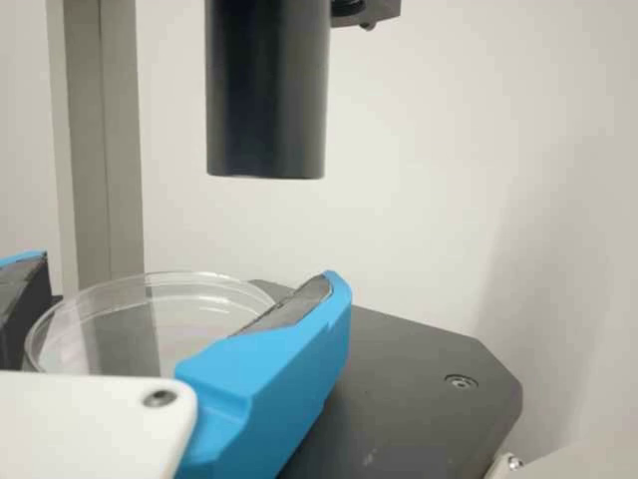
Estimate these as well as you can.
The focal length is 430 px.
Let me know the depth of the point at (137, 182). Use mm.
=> about 281 millimetres
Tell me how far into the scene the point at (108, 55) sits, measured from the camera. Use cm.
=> about 25.3 centimetres
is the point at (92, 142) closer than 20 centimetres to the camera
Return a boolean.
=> false
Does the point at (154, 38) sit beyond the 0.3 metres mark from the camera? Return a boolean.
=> true
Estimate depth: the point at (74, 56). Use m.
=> about 0.240 metres
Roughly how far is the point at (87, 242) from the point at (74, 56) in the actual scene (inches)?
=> about 4.2 inches
